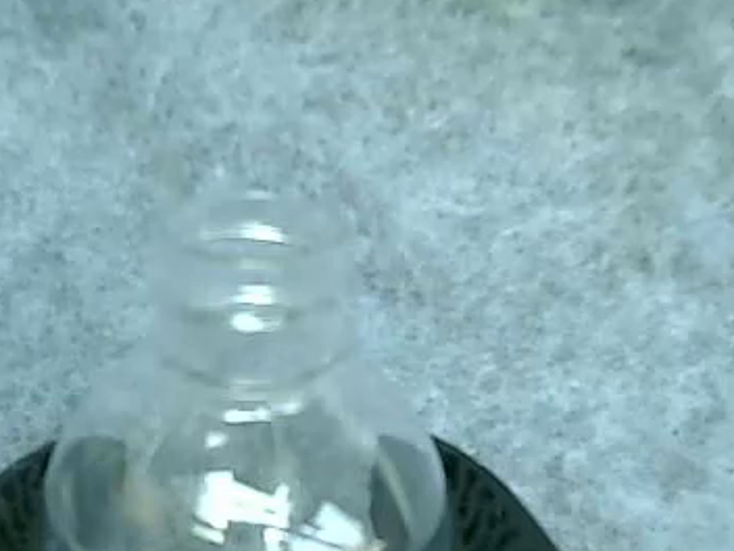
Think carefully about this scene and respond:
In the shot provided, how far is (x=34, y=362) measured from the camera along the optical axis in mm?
131

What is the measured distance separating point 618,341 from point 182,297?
6.2 centimetres

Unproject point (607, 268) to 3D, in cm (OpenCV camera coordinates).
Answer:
(3.3, -0.1, 13.4)

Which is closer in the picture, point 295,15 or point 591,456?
point 295,15

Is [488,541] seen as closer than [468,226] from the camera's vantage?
Yes

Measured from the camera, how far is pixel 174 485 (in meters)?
0.112

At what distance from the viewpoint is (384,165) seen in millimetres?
126

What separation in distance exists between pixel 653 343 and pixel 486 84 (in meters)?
0.045

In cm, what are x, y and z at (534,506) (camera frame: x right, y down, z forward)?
(2.5, 3.5, 14.6)

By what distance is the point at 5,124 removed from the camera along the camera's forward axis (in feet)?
0.393

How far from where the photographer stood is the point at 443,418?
14.0 cm

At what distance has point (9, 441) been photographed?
13.5 centimetres

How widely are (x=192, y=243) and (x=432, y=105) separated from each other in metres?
0.036

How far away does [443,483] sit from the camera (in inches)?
4.53

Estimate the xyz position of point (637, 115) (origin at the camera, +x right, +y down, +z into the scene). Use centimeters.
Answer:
(3.5, -2.1, 12.7)

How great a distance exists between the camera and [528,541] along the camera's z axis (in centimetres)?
10.3

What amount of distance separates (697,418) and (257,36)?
84 mm

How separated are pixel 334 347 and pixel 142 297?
2.8cm

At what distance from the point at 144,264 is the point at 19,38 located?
0.033 metres

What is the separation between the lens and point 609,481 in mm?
146

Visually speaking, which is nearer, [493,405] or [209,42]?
[209,42]
